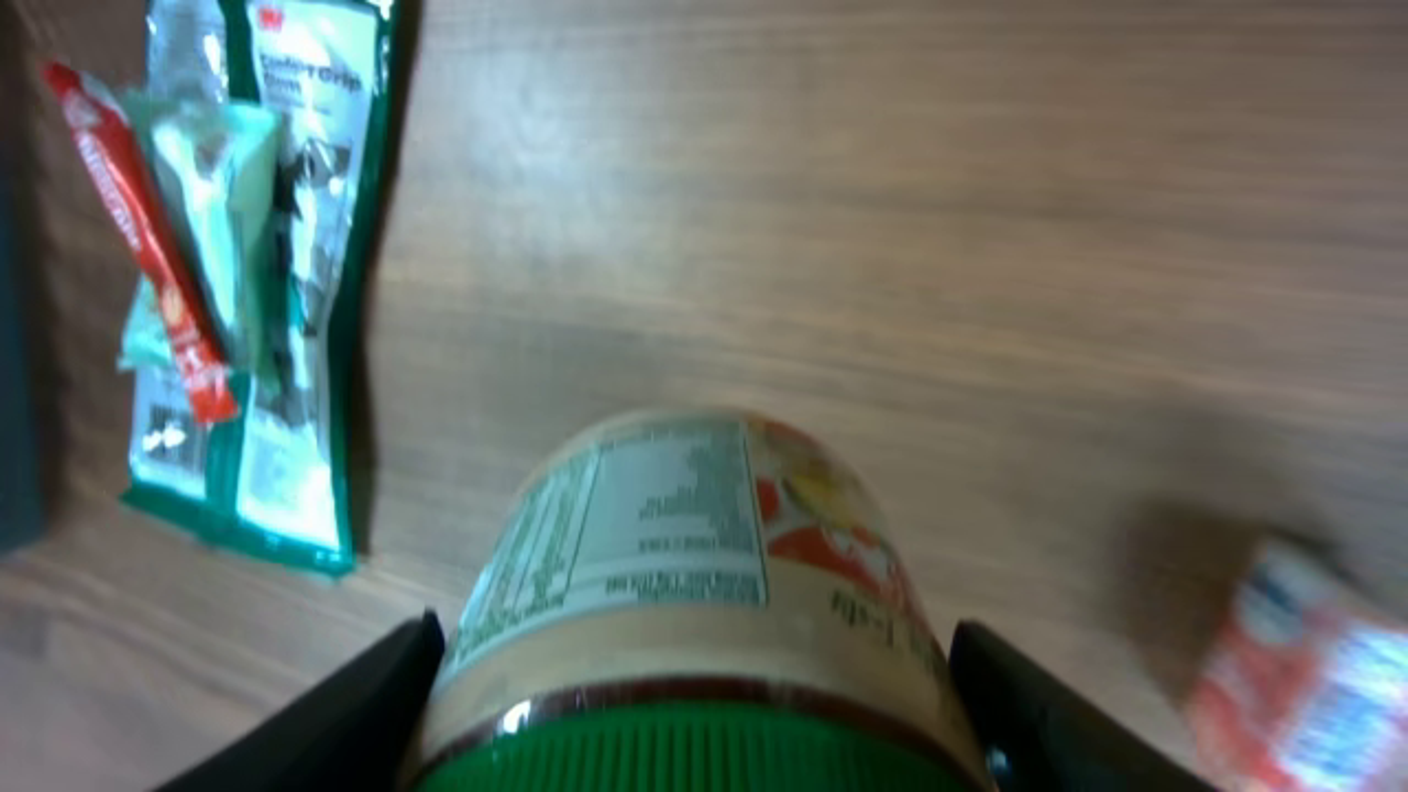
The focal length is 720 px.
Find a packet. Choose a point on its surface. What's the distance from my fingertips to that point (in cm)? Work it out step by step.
Where the fingertips would meet: pixel (695, 656), depth ≈ 9.5 cm
Packet: pixel (104, 141), depth ≈ 28.1 cm
Forward = object depth - fingertip depth = 28.1 - 9.5 = 18.6 cm
Right of the fingertips ≈ -23.5 cm
Down from the fingertips ≈ -13.5 cm
Total distance = √(forward² + right² + down²) = √(18.6² + (-23.5)² + (-13.5)²) = 32.9 cm
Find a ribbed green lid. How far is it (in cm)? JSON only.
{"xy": [672, 746], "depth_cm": 5.9}
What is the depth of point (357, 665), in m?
0.077
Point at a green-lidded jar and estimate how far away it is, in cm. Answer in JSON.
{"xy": [696, 650], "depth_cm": 6.5}
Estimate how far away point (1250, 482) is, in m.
0.219
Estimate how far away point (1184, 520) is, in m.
0.228
